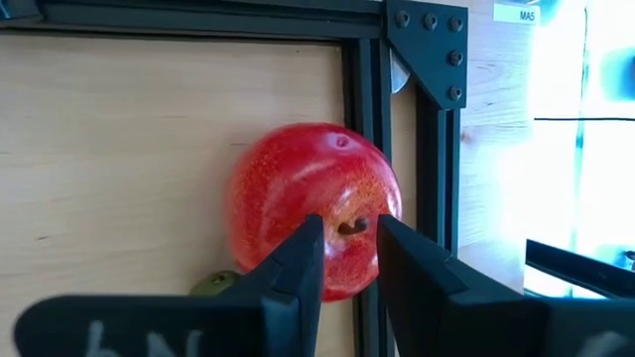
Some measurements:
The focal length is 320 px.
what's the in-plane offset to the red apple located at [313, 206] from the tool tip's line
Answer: 1.2 centimeters left, 0.2 centimeters up
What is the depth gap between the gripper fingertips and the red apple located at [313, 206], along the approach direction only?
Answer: approximately 1.6 centimeters
